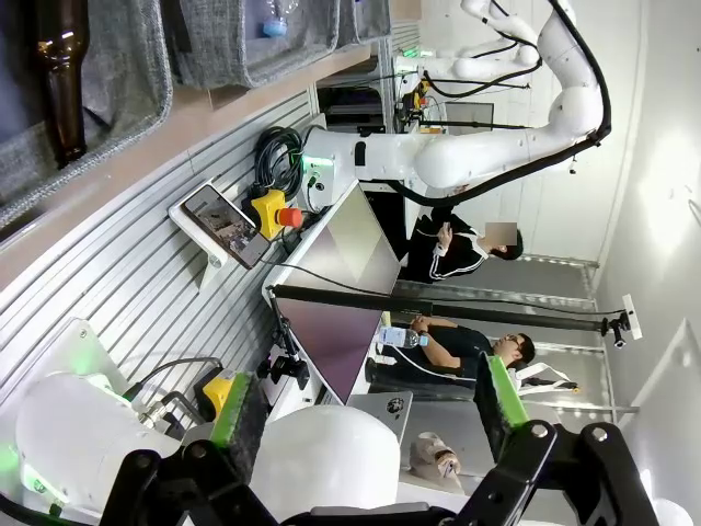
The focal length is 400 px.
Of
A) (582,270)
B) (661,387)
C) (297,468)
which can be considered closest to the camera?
(297,468)

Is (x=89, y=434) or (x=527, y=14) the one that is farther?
(x=527, y=14)

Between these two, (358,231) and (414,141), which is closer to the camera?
(414,141)

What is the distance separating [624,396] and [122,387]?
11.063 ft

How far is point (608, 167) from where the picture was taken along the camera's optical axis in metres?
2.945

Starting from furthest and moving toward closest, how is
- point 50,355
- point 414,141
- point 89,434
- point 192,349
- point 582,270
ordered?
point 582,270 → point 414,141 → point 192,349 → point 50,355 → point 89,434

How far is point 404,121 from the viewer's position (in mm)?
1990

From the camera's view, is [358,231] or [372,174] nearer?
[372,174]

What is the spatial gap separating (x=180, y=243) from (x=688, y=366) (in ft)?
8.590

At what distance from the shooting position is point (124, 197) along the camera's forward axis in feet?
1.508

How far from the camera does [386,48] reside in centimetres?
160.4

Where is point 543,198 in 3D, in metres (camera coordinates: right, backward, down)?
(1.802, -3.375, -0.661)

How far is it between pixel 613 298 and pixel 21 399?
3923mm

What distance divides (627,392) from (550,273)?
59.49 inches

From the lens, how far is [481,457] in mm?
2949

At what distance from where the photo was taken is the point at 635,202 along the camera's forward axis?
2703 millimetres

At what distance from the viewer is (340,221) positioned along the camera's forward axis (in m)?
1.069

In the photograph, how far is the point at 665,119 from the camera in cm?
206.1

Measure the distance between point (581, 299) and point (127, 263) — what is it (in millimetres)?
3888

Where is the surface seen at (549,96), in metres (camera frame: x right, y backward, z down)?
(1.636, -2.777, -1.425)

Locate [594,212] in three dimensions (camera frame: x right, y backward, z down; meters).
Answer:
(2.317, -3.265, -0.549)

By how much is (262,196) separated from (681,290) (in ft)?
8.419

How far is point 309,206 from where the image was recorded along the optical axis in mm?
930
